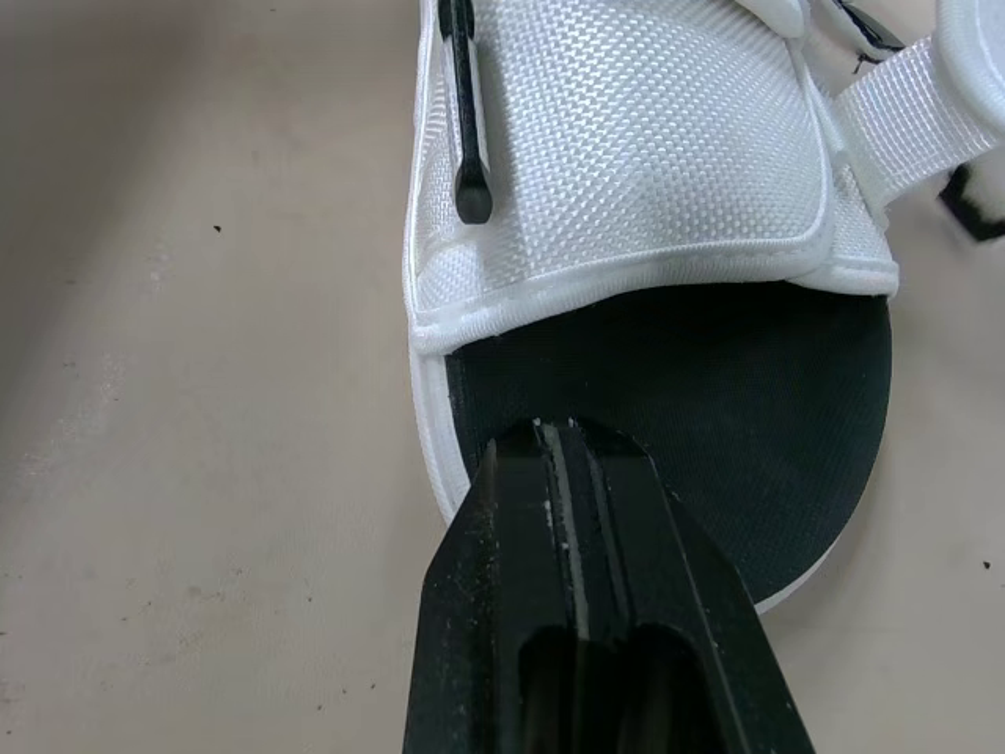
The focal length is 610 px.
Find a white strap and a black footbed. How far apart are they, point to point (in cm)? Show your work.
White strap: pixel (908, 129), depth ≈ 12.1 cm
Black footbed: pixel (751, 388), depth ≈ 11.6 cm
Difference across the image ≈ 6.2 cm
Depth difference = 12.1 - 11.6 = 0.5 cm
Straight-line distance = sqrt(difference across the image^2 + depth difference^2) = sqrt(6.2^2 + 0.5^2) = 6.2 cm
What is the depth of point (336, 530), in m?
0.11
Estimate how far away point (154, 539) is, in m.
0.11
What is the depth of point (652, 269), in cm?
9.3
